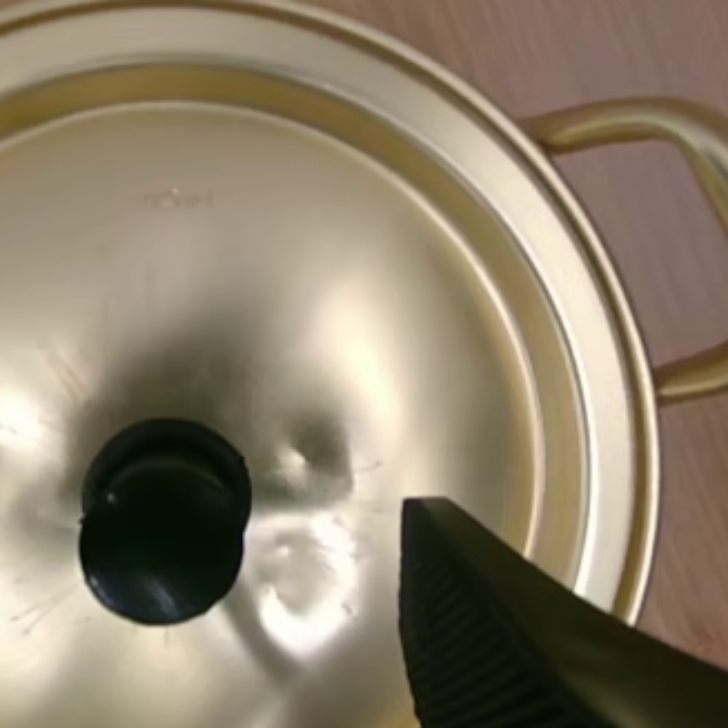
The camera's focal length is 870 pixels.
Grasp planning: width of the black knob (centimeters)?
2.4 centimetres
